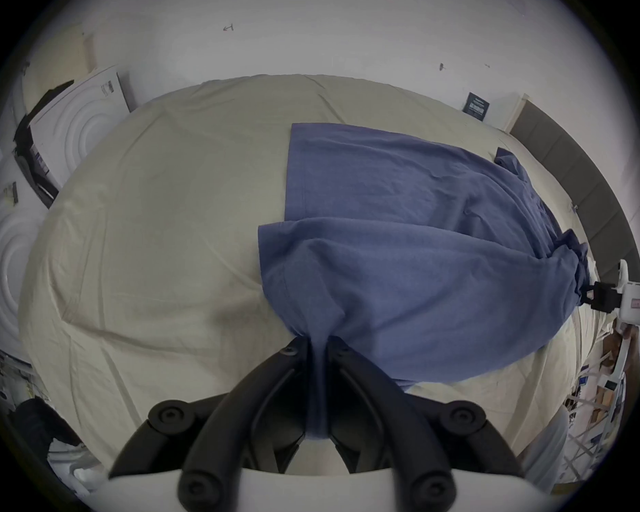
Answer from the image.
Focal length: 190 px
which farther the point at [372, 299] or the point at [157, 239] = The point at [157, 239].
the point at [228, 293] depth estimate = 14.2 cm.
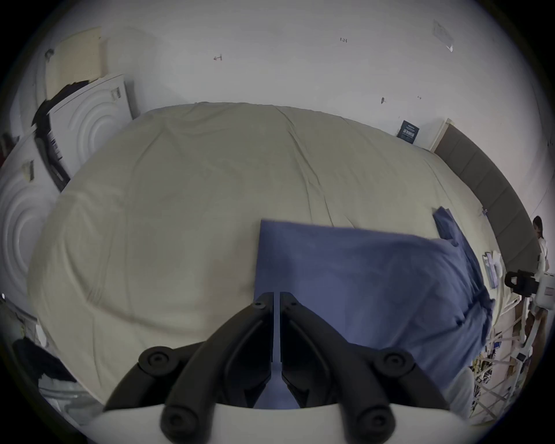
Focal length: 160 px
which farther the point at [299, 222] or the point at [314, 351] = The point at [299, 222].
the point at [285, 257] depth estimate = 21.9 cm.
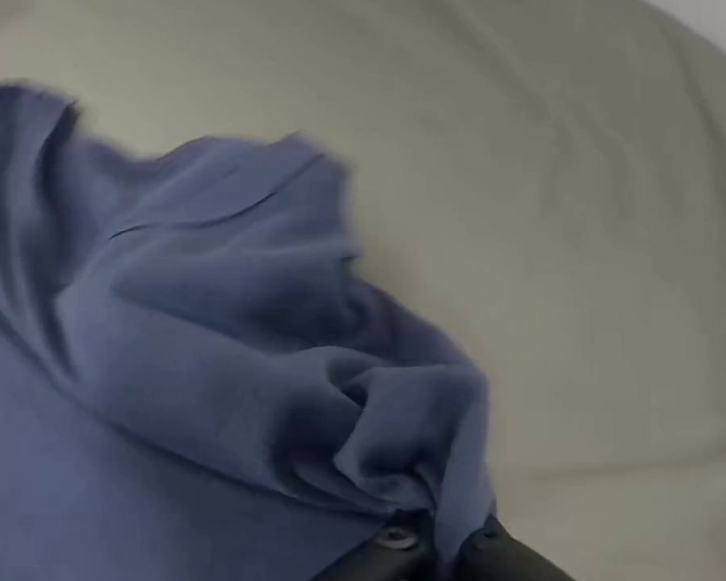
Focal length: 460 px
which farther the point at [539, 371] or the point at [646, 237] = The point at [646, 237].
the point at [334, 52] depth estimate = 30.0 cm.
